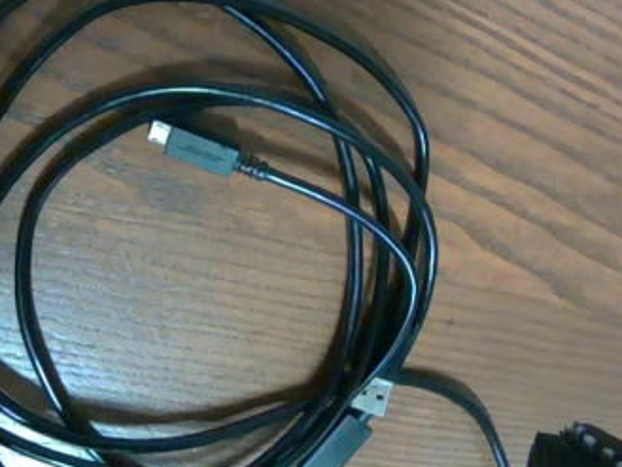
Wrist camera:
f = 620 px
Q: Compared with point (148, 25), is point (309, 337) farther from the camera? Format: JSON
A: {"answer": true}
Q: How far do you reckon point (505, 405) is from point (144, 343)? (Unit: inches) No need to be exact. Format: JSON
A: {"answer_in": 6}
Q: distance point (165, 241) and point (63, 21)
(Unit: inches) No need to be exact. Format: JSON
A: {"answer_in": 3}
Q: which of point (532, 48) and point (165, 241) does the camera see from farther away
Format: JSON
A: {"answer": "point (532, 48)"}
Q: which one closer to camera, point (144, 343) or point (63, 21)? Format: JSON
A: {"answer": "point (63, 21)"}
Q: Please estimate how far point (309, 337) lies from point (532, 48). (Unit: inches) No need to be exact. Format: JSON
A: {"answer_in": 5}
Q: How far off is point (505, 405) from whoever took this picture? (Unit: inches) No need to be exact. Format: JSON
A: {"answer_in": 10}
